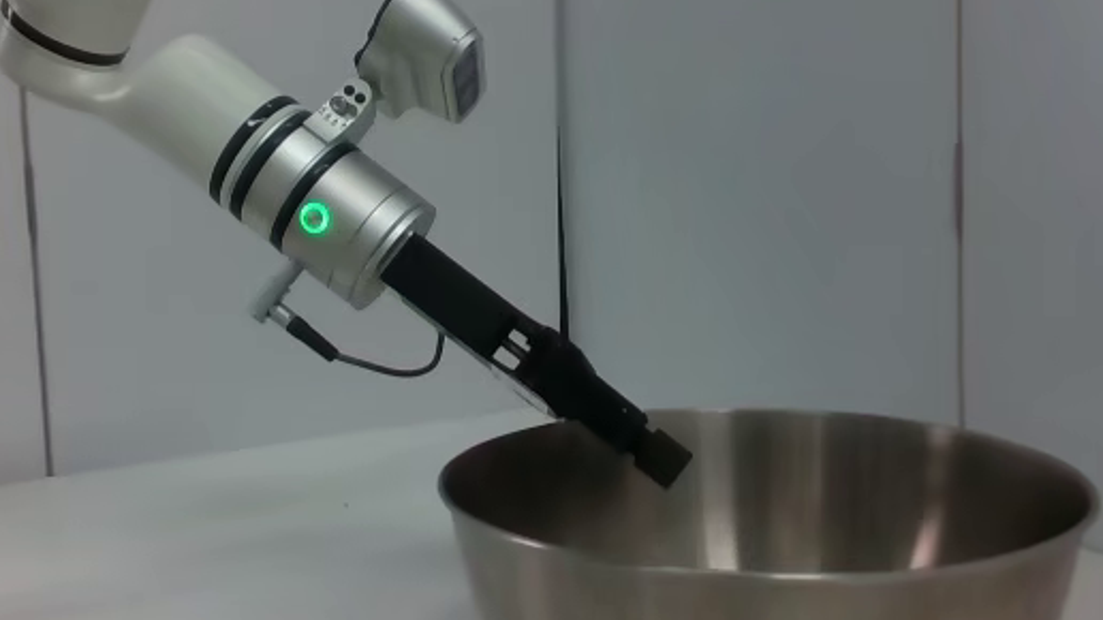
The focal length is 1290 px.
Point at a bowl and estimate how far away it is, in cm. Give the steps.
Position in the image: (766, 612)
Edge pixels: (477, 601), (1063, 601)
Size in the image = 1063 - 477 = 586 px
Physical size ≈ 18.1 cm
Distance from the camera = focal length * physical size / size in the image = 1290 * 18.1 / 586 = 39.8 cm
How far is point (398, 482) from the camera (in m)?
0.840
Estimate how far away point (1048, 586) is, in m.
0.383
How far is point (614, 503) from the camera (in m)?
0.546
